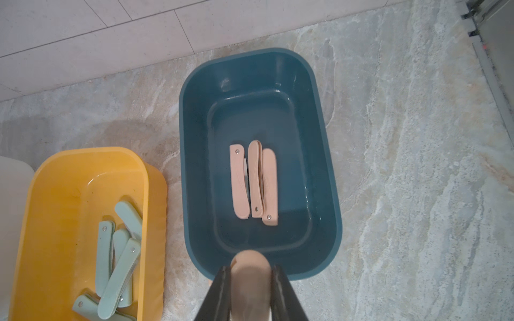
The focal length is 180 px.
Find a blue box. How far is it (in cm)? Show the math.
Location: (331, 194)
Edges: (181, 170), (331, 161)
Size in pixels = √((331 - 181)² + (170 - 161)²) = 150 px
Actual size ≈ 16.7 cm
Distance = focal length · actual size / size in pixels = 180 · 16.7 / 150 = 20.0 cm
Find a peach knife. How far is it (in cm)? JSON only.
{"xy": [252, 289], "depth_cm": 8.0}
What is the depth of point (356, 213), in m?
0.242
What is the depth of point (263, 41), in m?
0.298
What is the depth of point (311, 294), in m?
0.235
